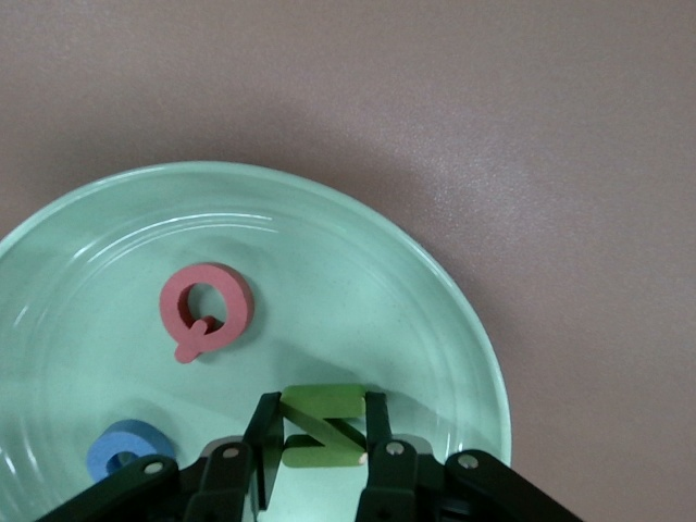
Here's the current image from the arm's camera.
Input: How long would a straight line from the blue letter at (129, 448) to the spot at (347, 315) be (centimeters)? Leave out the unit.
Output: 9.9
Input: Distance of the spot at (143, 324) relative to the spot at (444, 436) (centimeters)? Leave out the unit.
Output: 12.0
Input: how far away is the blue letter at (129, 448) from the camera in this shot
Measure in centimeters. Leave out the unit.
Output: 16.0
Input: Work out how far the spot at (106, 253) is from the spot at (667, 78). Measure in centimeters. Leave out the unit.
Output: 20.2
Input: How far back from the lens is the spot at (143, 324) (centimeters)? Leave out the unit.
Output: 15.7
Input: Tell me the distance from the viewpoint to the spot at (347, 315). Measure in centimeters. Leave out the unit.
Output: 15.4
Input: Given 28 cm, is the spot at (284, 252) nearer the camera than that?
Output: Yes
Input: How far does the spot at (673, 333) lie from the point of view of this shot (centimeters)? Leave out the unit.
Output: 15.5
